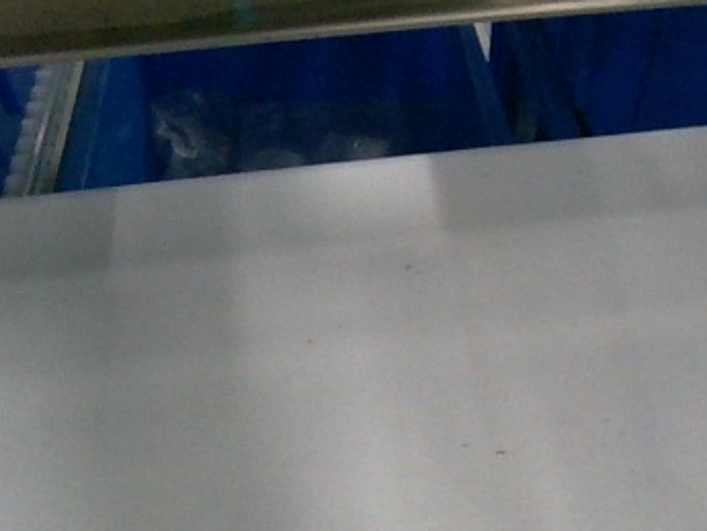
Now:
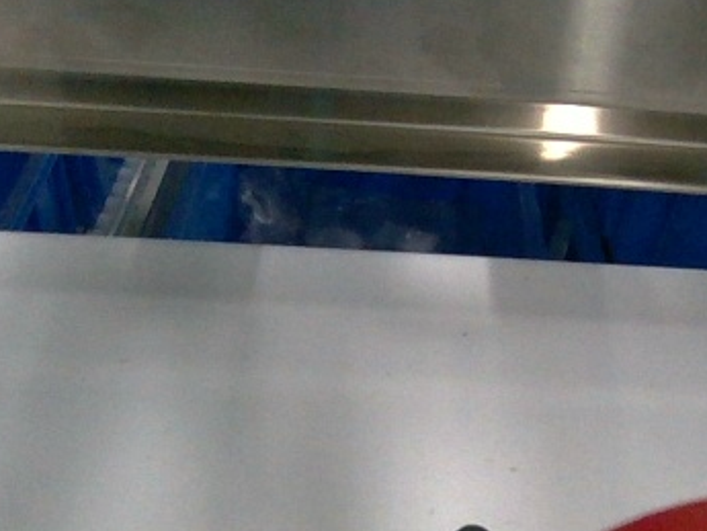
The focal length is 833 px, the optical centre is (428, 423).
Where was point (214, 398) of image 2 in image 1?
[70, 417]
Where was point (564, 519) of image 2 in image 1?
[582, 513]
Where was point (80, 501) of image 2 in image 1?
out of view
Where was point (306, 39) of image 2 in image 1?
out of view
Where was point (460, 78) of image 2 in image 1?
out of view
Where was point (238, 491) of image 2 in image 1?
out of view
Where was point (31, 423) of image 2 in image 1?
out of view
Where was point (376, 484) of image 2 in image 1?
[310, 506]
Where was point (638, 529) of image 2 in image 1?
on the gripper
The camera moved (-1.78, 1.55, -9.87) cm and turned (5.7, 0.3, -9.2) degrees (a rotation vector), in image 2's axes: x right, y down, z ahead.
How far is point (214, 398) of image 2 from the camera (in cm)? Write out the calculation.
Match in image 1: (70, 417)
Lens distortion: small
Corrected for the turn = (70, 417) rotated by (-5.7, -0.3, 9.2) degrees = (63, 442)
Shift in x = 63 - 214 = -151 px
Pixels from centre = 63 - 428 = -365 px
Depth = (focal length * move right - pixels from centre * move ahead) / shift = (833 * (-1.78) - (-365) * (-9.87)) / (-151) = (-1482.74 - 3602.55) / (-151) = -5085.29 / (-151) = 33.7 cm
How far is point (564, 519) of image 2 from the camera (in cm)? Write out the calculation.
Match in image 1: (582, 513)
Lens distortion: small
Corrected for the turn = (582, 513) rotated by (-5.7, -0.3, 9.2) degrees = (557, 621)
Shift in y = 621 - 519 = 102 px
Pixels from centre = 621 - 423 = 198 px
Depth = (focal length * move down - pixels from centre * move ahead) / shift = (833 * 1.55 - 198 * (-9.87)) / 102 = (1291.15 - (-1954.26)) / 102 = 3245.41 / 102 = 31.8 cm
